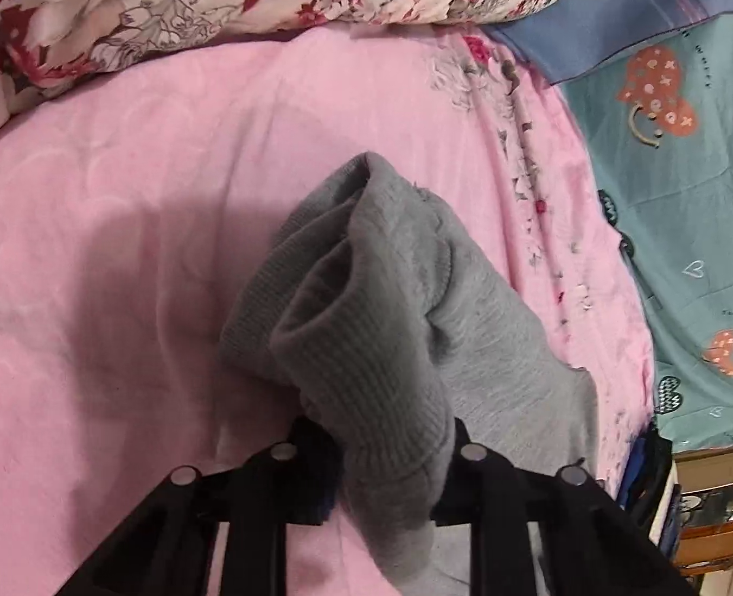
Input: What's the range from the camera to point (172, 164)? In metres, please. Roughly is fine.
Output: It's 0.10 m away.
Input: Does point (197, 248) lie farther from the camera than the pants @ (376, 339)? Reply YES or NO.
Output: YES
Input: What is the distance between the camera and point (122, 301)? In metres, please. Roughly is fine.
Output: Depth: 0.09 m.
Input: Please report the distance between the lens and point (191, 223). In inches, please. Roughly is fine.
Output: About 4 in.
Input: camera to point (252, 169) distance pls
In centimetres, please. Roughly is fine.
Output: About 12 cm from the camera.
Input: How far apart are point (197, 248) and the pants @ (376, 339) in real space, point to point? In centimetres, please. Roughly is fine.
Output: Just about 8 cm.
